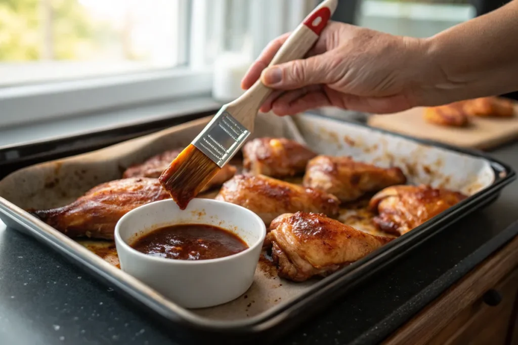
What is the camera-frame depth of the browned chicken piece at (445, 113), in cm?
84.0
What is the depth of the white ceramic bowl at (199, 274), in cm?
37.5
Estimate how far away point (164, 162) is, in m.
0.581
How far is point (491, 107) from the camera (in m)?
0.901
